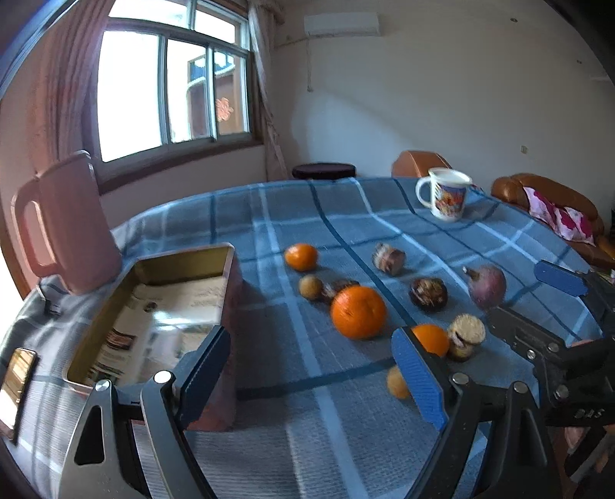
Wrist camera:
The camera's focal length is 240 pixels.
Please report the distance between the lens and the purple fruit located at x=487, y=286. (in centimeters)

19.3 cm

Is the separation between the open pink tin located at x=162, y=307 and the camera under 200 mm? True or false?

false

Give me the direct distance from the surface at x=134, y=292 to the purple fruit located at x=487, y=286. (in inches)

16.3 in

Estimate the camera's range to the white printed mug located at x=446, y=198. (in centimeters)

41.6 cm

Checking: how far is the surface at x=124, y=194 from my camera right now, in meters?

0.896 m

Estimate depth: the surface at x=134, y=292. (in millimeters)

244 mm

